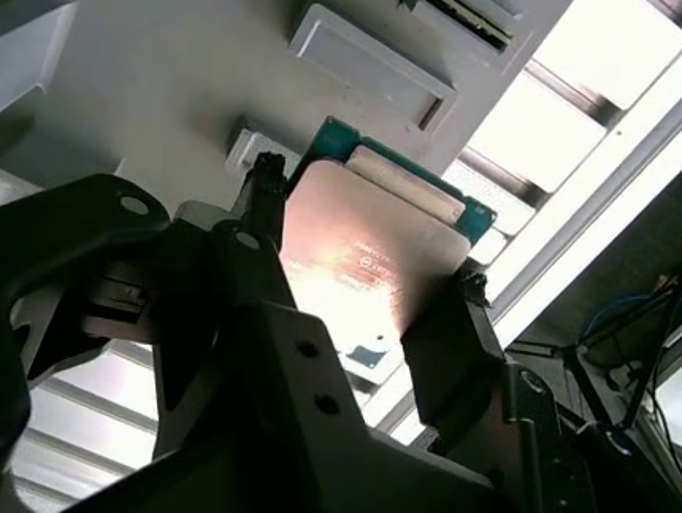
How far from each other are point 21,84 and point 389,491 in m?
0.19

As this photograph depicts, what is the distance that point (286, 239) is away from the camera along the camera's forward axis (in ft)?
0.46

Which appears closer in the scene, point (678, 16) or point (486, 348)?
point (486, 348)

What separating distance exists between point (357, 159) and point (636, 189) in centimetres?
17.0

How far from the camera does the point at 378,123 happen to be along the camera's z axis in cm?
23.1

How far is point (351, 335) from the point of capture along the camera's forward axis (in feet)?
0.50

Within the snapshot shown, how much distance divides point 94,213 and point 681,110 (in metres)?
0.23

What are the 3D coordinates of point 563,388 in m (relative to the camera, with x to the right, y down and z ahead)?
(0.457, 0.271, 1.299)

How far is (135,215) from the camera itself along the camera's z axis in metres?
0.10

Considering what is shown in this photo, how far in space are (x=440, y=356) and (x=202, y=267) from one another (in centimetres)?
6.0

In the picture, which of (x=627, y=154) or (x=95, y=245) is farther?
(x=627, y=154)

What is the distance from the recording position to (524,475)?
0.09m

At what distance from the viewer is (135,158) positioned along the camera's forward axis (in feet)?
0.78

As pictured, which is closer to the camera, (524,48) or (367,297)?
(367,297)

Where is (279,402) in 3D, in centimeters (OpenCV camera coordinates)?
(-0.7, 1.7, 7.4)

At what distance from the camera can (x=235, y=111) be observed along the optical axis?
228mm

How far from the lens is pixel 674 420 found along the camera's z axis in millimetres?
1312

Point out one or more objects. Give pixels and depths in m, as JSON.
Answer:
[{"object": "cpu", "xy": [365, 254], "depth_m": 0.142}]
